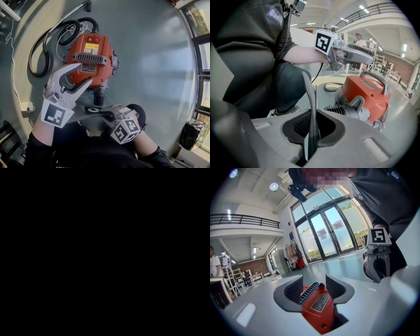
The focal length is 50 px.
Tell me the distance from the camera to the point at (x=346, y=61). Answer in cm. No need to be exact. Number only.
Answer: 19
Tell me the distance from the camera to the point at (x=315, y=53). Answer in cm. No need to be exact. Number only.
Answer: 18
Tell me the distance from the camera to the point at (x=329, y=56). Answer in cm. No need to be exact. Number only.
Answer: 16
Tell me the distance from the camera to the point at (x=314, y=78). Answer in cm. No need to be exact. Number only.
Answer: 116
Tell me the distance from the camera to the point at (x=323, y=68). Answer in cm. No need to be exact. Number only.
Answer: 184
